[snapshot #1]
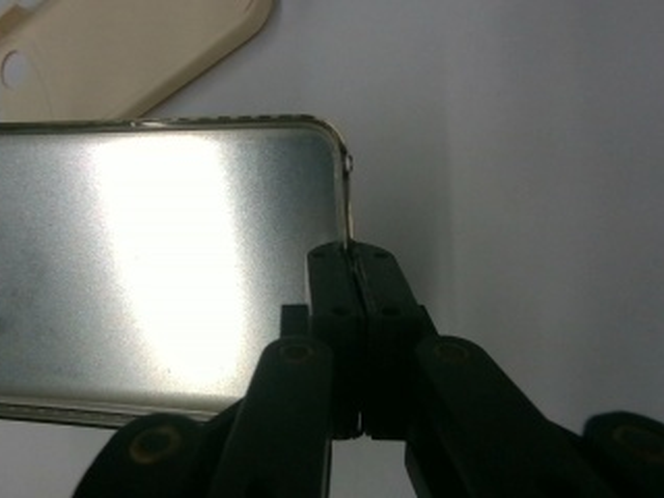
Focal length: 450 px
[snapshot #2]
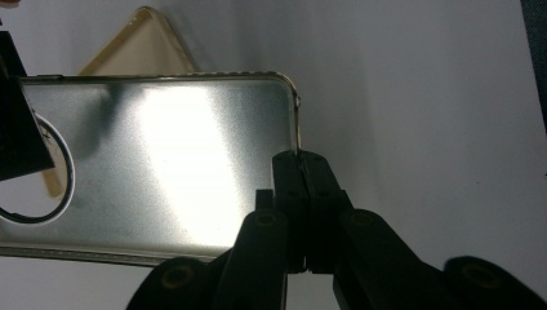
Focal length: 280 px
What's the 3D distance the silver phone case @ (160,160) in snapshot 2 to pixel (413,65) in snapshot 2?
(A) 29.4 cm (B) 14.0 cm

B

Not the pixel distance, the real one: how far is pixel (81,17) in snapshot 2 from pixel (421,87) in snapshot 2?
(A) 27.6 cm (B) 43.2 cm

A

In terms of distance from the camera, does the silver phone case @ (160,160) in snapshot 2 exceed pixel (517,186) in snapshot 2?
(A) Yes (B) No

B

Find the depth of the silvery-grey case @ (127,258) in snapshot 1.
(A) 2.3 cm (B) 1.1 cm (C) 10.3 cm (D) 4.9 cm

C

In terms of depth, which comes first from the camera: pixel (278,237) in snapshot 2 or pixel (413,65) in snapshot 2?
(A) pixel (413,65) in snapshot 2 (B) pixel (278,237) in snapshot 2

B

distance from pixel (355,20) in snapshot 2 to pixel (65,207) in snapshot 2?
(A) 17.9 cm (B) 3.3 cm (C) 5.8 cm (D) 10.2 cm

A

